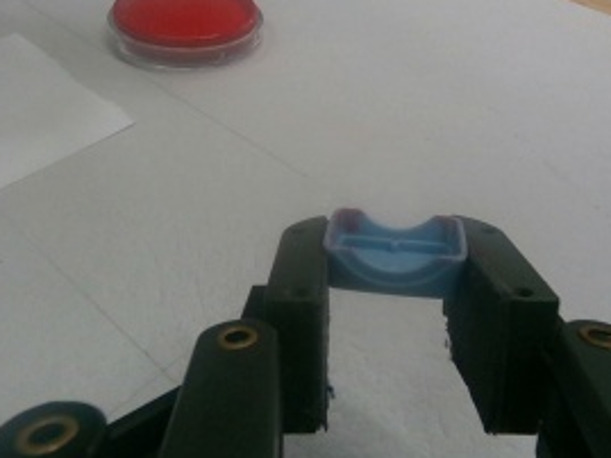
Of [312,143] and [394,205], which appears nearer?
[394,205]

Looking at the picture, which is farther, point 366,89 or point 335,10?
point 335,10

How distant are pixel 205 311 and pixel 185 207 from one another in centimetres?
4.8

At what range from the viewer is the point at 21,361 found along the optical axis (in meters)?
0.14

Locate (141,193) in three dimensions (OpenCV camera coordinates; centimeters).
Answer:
(-6.2, -1.3, 19.3)

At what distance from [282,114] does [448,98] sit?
0.09 m

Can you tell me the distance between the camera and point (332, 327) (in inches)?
6.12

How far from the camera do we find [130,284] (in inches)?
6.46

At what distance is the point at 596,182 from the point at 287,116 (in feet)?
0.47

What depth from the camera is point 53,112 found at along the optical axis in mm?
225

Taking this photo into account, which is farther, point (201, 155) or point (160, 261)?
point (201, 155)

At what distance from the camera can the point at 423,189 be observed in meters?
0.20

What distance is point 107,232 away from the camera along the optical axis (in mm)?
179

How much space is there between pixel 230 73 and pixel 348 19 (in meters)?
0.10

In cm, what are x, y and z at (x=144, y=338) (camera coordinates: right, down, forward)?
(-4.8, 3.3, 15.1)

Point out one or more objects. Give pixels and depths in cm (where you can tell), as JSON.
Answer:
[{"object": "white table", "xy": [600, 139], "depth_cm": 23.5}, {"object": "small blue cap", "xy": [394, 255]}, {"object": "round red dish", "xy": [185, 19], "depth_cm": 26.5}]

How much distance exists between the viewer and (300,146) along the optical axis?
21.8 cm

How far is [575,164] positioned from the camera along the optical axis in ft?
0.72
